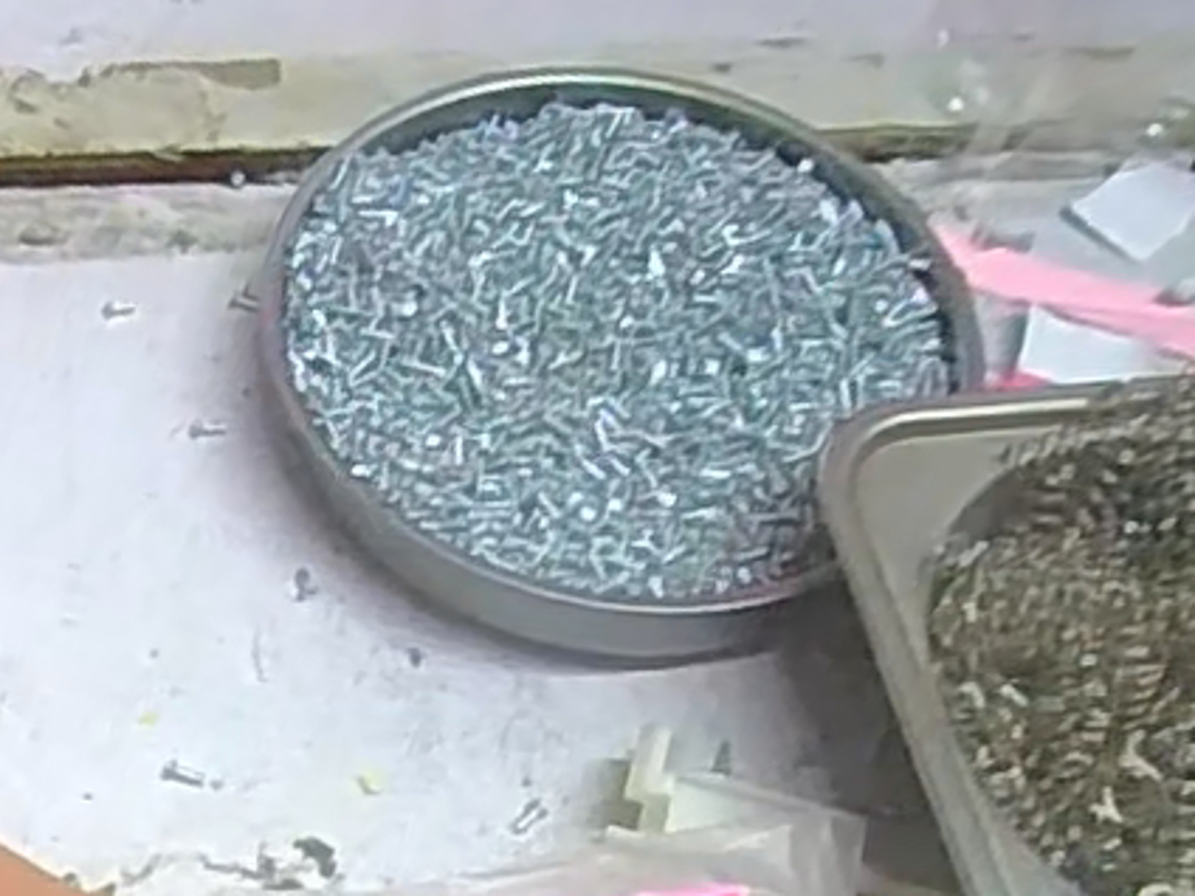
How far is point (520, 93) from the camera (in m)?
0.33
